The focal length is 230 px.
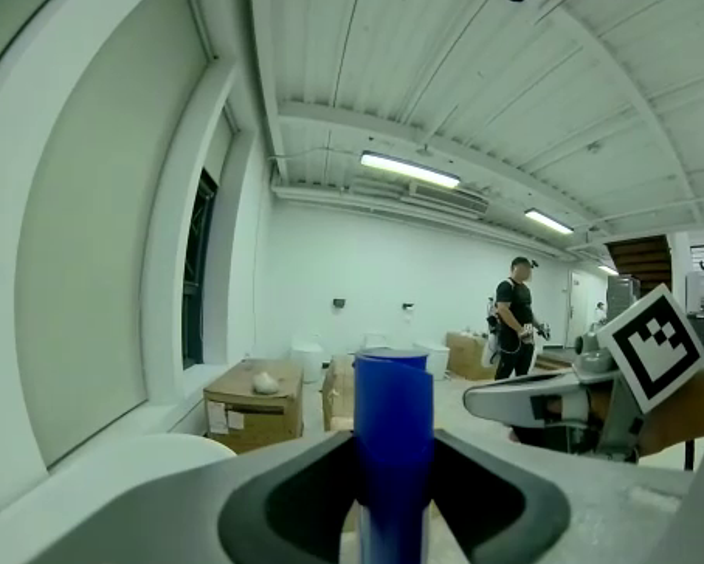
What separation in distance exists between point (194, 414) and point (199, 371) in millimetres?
459

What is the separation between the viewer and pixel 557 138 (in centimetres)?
164.0

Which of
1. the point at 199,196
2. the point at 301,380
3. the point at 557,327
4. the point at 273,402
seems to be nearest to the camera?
the point at 273,402

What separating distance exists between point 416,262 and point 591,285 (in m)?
4.68

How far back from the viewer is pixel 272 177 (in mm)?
2888

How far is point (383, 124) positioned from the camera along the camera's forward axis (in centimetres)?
203.9

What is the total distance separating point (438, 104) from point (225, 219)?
6.764ft

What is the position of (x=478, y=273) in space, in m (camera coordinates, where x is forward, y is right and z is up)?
(3.715, 2.182, 0.193)

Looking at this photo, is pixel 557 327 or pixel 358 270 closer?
pixel 358 270

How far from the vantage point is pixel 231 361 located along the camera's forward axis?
1.85 m

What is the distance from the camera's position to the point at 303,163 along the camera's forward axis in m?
2.95

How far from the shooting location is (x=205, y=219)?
1.84 meters

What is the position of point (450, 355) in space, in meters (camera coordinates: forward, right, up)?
(3.317, 1.533, -1.143)

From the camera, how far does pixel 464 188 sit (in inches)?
114.01

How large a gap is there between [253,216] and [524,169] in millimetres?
3095

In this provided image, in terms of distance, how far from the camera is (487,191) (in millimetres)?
2910

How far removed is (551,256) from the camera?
4.09 m

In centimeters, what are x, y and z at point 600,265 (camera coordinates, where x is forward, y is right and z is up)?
(355.2, 549.0, 58.5)

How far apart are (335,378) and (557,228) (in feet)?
12.21

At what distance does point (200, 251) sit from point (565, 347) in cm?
666.4

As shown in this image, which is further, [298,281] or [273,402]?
[298,281]

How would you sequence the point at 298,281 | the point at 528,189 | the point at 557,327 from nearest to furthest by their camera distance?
the point at 528,189 → the point at 298,281 → the point at 557,327
